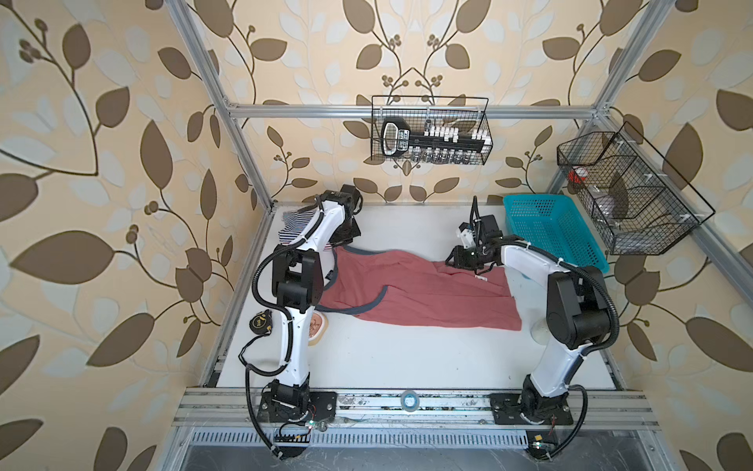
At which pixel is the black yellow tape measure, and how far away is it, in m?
(262, 323), 0.875 m
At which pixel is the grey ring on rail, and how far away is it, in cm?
(410, 400), 76.7 cm
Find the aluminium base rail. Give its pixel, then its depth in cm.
(623, 431), 76.7 cm
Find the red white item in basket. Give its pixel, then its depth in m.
(581, 175), 0.899 m
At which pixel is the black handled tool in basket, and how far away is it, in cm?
(396, 137), 84.7 cm
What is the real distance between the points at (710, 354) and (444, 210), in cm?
82.9
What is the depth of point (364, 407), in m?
0.77
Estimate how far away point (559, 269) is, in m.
0.55
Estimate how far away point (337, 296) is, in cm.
95.0
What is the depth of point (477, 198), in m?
0.84
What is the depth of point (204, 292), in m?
0.86
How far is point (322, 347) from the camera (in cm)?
88.0
